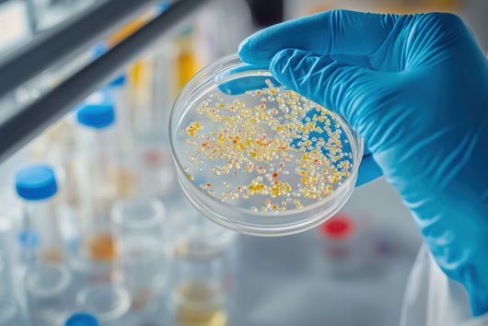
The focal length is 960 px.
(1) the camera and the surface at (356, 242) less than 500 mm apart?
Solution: no
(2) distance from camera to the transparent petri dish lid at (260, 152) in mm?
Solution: 458 mm
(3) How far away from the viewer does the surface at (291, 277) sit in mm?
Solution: 595 mm
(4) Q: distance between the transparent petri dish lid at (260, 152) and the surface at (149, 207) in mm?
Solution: 152 mm
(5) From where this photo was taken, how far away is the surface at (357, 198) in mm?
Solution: 653 mm
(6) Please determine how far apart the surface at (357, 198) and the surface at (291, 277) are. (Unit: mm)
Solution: 89 mm
